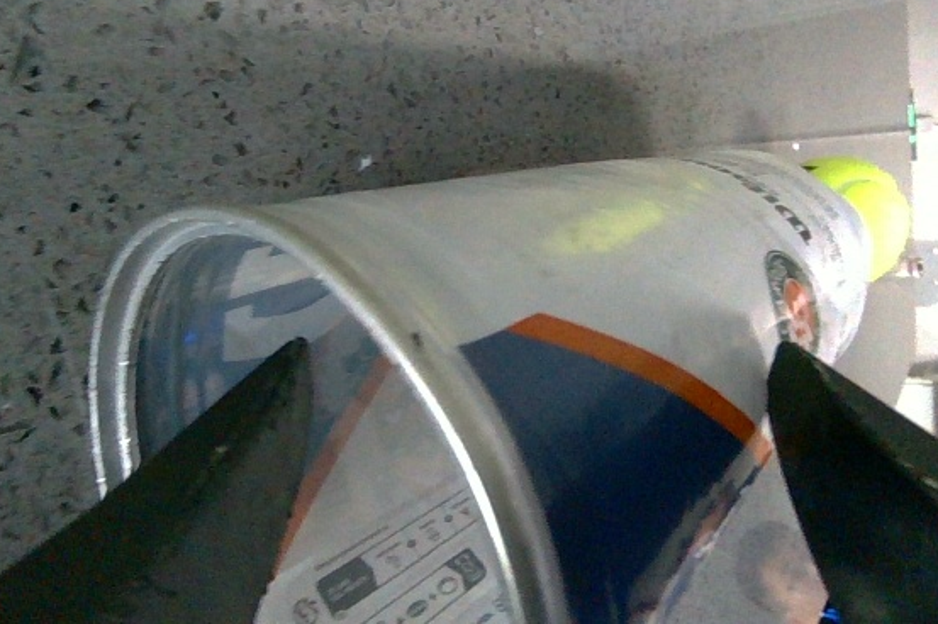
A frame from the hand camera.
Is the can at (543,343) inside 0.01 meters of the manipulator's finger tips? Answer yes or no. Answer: No.
